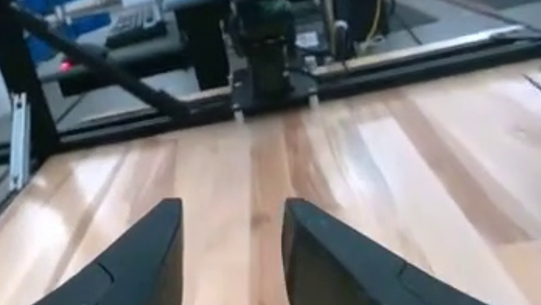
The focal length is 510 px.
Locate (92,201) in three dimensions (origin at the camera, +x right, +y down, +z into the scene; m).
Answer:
(-0.215, 0.060, 0.586)

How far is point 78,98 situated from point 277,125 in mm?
420

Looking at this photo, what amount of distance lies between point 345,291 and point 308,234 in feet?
0.052

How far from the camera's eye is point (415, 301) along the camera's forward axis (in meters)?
0.068

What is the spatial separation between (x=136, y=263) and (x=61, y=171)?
682 mm

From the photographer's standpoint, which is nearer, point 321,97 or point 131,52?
point 321,97

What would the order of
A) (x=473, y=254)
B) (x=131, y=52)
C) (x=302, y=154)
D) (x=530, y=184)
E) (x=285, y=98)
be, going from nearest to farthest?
1. (x=473, y=254)
2. (x=530, y=184)
3. (x=302, y=154)
4. (x=285, y=98)
5. (x=131, y=52)

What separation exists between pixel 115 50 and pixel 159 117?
1.458 feet

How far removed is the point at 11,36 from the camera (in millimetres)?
688

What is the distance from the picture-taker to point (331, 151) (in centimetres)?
59.5

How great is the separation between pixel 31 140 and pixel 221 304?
20.25 inches

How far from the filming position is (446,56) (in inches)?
30.70

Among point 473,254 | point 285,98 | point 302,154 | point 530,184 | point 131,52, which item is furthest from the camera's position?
point 131,52

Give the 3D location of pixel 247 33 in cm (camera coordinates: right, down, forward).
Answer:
(-3.2, -16.2, 68.5)

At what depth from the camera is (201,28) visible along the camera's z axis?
3.454ft

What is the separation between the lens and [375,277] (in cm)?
7.4

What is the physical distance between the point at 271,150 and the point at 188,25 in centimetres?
52.8

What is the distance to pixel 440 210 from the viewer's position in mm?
451

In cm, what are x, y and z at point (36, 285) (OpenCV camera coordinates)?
(-21.8, 12.5, 44.5)

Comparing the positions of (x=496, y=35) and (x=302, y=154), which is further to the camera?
(x=496, y=35)

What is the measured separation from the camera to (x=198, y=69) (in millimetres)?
1089

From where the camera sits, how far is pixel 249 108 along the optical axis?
2.422 ft

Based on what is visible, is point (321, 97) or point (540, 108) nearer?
point (540, 108)
